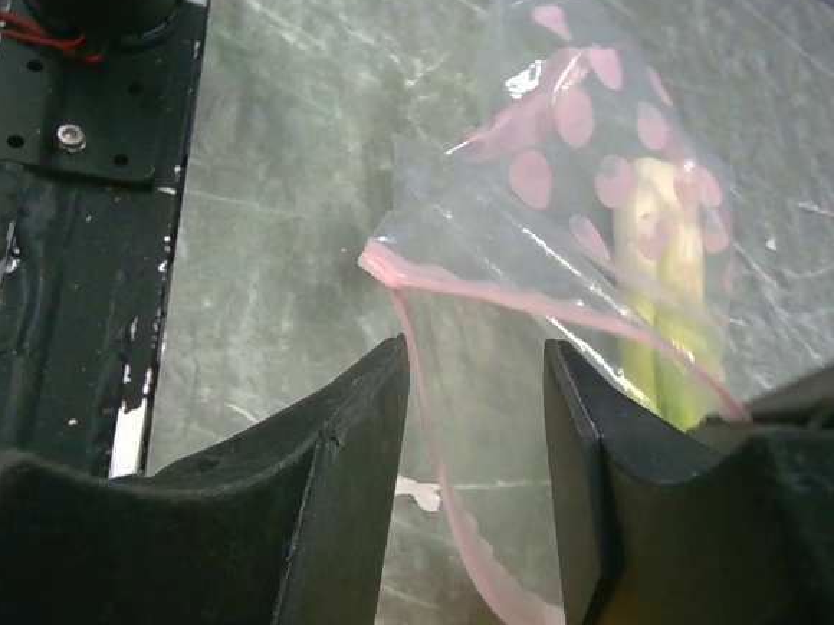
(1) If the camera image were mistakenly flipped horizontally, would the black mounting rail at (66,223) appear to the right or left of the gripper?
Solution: Right.
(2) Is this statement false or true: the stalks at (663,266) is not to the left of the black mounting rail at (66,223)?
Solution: True.
